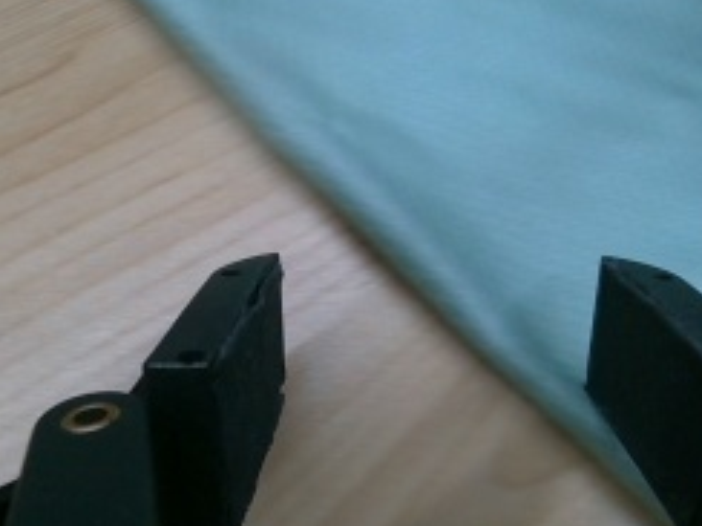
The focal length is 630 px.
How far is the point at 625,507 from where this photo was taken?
0.103 metres

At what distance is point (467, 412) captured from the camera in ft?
0.362

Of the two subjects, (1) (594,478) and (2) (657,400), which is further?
(1) (594,478)

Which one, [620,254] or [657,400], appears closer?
[657,400]

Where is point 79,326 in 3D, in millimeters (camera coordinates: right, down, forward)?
(-50, 12, 117)

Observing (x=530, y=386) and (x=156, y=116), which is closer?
(x=530, y=386)

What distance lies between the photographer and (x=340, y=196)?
0.130 meters

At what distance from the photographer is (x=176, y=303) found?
11.9 cm

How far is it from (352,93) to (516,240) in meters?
0.050

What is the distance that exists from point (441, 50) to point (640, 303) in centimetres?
9.0

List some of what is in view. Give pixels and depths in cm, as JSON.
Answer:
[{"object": "cloth", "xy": [573, 96], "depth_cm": 14.2}]

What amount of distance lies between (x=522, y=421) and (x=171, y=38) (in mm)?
116

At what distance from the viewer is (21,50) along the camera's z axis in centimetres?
14.7

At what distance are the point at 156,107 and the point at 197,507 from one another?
0.095m

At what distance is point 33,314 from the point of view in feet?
0.387

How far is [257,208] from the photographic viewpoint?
12.9cm

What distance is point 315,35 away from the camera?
15.0cm

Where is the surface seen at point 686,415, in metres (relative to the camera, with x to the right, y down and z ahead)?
(0.038, 0.017, 0.068)
